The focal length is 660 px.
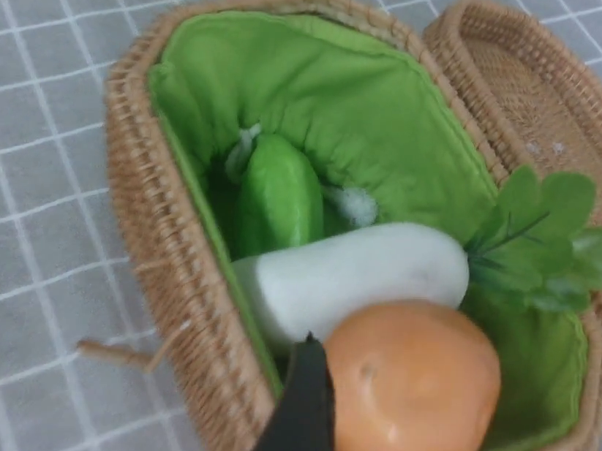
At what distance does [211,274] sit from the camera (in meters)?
0.27

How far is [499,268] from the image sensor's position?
0.32 meters

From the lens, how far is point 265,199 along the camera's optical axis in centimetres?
34.5

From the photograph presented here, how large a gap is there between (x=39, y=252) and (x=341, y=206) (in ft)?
0.61

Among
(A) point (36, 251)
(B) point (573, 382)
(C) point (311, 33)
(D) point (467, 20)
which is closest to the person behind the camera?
(B) point (573, 382)

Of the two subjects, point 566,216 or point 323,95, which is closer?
point 566,216

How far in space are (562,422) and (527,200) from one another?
0.10m

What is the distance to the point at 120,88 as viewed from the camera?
1.002ft

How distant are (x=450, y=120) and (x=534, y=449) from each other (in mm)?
159

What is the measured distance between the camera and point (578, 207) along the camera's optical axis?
30.4cm

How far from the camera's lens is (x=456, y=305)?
11.90 inches

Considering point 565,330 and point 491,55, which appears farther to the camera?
point 491,55

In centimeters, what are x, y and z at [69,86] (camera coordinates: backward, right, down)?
(-47.0, -16.7, -10.0)

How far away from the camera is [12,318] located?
1.232 ft

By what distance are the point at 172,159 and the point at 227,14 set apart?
87 millimetres

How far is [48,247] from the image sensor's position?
1.318ft

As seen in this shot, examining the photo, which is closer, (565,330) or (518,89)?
(565,330)

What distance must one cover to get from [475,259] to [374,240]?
5.7 cm

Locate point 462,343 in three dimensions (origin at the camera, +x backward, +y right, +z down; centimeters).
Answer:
(-26.4, 6.3, 4.6)

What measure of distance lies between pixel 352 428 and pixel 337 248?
3.25 inches

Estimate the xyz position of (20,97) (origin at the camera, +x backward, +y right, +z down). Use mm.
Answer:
(-457, -197, -90)

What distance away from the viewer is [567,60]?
1.675ft

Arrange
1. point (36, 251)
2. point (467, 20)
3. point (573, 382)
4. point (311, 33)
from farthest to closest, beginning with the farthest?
1. point (467, 20)
2. point (36, 251)
3. point (311, 33)
4. point (573, 382)
